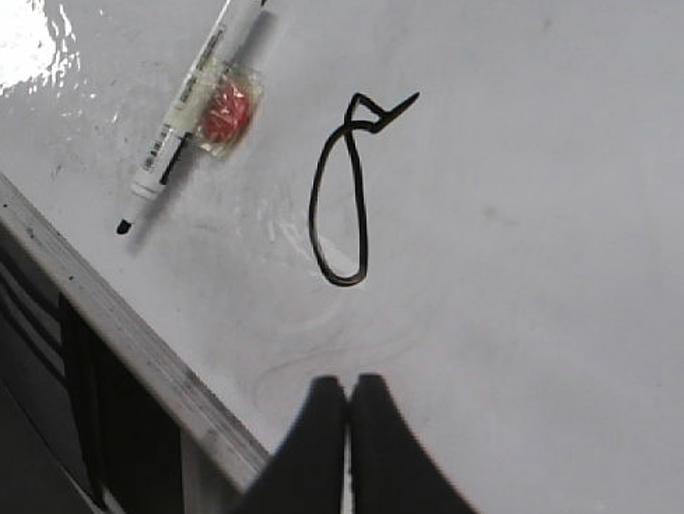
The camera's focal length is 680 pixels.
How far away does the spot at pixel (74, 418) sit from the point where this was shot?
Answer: I'd estimate 60.4 centimetres.
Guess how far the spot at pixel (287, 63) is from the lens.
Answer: Close to 32.6 centimetres.
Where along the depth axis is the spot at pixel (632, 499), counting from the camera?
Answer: I'd say 21.8 centimetres.
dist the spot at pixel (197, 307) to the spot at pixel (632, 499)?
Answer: I'd say 19.5 centimetres.
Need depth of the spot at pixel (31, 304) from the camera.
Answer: 56.2 centimetres.
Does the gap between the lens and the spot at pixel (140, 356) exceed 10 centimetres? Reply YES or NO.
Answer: YES
